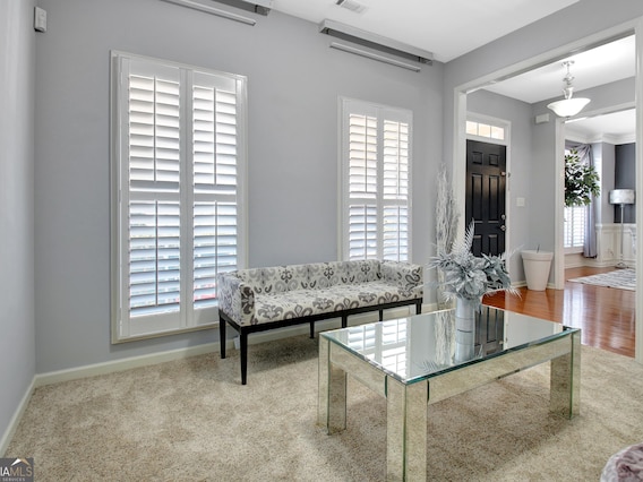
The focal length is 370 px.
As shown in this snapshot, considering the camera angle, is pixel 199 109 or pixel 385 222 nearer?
pixel 199 109

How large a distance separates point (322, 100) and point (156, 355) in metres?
2.63

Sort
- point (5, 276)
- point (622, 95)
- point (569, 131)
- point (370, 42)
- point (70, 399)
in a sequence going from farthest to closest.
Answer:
point (569, 131), point (622, 95), point (370, 42), point (70, 399), point (5, 276)

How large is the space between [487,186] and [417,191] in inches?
67.9

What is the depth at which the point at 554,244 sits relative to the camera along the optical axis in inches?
217

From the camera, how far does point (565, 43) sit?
317cm

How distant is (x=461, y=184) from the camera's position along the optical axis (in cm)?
429

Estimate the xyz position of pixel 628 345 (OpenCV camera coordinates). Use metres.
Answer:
(2.57, 0.88, 3.07)

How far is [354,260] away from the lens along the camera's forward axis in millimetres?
3562

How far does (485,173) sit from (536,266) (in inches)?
62.0

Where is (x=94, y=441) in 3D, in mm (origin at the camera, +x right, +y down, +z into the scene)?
(-1108, 981, 1806)

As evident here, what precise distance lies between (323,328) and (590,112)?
472 cm

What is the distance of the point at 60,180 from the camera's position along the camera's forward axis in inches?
97.4

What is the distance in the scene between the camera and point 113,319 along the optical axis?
2625 millimetres

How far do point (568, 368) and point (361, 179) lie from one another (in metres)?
2.33

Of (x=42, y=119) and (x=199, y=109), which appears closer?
(x=42, y=119)

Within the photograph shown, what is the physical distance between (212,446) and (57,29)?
276 centimetres

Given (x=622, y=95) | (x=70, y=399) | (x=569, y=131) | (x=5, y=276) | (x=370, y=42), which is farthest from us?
(x=569, y=131)

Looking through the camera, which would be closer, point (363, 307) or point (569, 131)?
point (363, 307)

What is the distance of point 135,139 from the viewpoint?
2639mm

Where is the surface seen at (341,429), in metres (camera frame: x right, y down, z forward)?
(0.10, 0.96, 1.88)

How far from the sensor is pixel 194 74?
9.34 feet

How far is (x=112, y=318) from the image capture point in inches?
103
